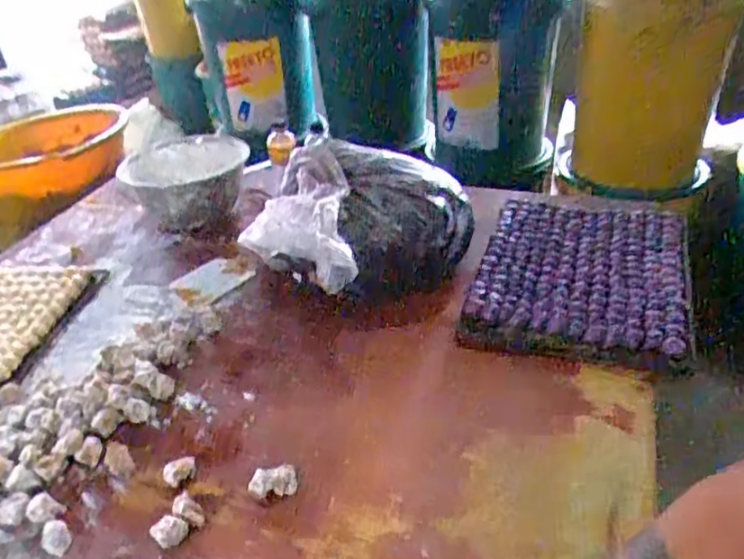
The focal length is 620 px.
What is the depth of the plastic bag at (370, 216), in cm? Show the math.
Endpoints: (281, 176), (462, 258)
Physical size: about 32.9 cm
Size in pixels = sqrt((462 - 281)^2 + (258 - 176)^2) = 199 px
Distance from the camera = focal length * physical size / size in pixels = 620 * 32.9 / 199 = 102.5 cm
